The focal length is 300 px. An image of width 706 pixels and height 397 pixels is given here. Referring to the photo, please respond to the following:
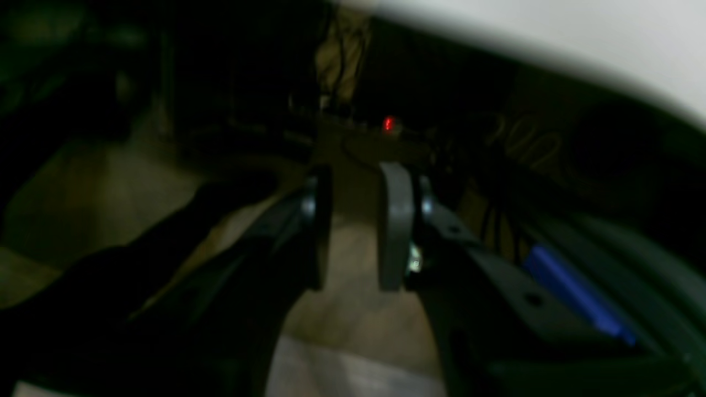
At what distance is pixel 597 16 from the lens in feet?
0.423

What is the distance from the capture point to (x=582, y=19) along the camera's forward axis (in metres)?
0.130

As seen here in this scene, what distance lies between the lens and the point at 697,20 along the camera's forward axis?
0.413 feet
